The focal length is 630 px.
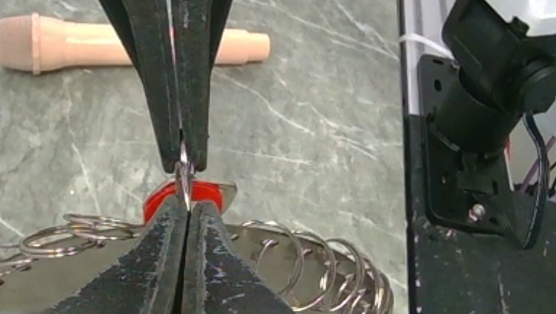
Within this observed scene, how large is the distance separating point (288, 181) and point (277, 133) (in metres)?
0.050

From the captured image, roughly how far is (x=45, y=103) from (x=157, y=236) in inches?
16.57

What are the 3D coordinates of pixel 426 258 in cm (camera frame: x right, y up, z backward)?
(10.8, -7.4, -47.5)

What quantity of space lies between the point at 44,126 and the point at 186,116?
0.365 m

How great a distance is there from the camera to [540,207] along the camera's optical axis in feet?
1.451

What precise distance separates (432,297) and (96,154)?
268 mm

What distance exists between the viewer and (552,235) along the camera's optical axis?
0.511 meters

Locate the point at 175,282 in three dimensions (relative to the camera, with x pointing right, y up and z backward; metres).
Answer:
(-0.016, -0.019, -0.094)

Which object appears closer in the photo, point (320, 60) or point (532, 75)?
point (532, 75)

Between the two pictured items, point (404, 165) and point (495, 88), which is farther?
point (404, 165)

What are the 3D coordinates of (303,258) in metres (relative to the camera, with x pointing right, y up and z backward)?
(0.016, -0.070, -0.443)

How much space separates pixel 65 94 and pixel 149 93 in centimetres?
38.8

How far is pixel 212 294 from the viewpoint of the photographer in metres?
0.088

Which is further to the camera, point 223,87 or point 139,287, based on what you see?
point 223,87

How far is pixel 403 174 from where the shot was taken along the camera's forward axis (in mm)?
528

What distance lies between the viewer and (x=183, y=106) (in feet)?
0.492

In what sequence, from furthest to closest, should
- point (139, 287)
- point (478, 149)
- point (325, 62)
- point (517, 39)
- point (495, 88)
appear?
point (325, 62), point (478, 149), point (495, 88), point (517, 39), point (139, 287)

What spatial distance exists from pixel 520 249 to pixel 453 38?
6.60 inches

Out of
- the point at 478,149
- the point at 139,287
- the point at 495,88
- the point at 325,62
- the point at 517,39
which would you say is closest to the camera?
the point at 139,287

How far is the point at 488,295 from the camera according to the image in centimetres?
46.4

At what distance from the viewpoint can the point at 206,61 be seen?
0.147 metres

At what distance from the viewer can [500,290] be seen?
467 mm

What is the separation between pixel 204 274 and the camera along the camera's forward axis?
0.095 m
